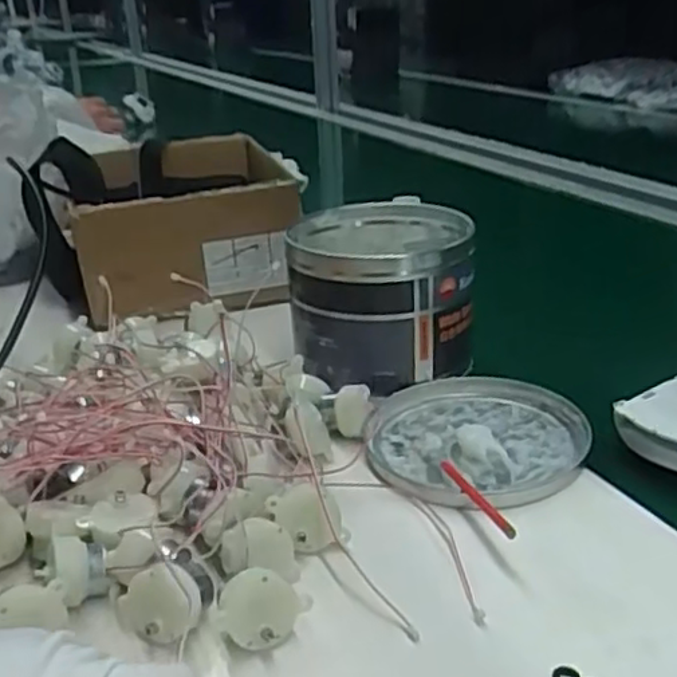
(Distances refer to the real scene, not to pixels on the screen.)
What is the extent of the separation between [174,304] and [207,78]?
6.396ft

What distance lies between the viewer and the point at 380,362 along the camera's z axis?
514 mm

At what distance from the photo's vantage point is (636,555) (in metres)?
0.374

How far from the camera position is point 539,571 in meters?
0.372

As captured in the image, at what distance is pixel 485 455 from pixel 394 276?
12.1cm

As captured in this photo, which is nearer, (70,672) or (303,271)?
(70,672)

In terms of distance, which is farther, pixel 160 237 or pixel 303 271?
pixel 160 237

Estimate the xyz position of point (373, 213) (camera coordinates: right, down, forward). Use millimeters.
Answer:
(26, -92, 598)

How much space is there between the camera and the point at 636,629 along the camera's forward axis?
13.11 inches

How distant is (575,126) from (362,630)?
1.691 meters

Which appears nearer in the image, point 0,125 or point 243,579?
point 243,579

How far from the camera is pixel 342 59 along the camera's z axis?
230.9 cm

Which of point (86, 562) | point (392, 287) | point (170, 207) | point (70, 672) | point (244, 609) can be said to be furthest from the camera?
point (170, 207)

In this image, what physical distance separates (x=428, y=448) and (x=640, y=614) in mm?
155

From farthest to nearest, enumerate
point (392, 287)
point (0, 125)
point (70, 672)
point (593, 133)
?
point (593, 133), point (0, 125), point (392, 287), point (70, 672)

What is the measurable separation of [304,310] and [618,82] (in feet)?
4.482

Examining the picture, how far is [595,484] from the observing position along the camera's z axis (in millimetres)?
426

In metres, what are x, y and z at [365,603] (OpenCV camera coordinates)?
(0.012, 0.120, 0.354)

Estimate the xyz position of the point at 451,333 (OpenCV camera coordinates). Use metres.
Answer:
(0.074, -0.003, 0.523)

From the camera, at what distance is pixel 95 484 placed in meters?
0.407

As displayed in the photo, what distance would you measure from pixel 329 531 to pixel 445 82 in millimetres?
2106

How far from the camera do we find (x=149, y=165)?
2.636 ft

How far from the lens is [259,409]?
0.477 meters
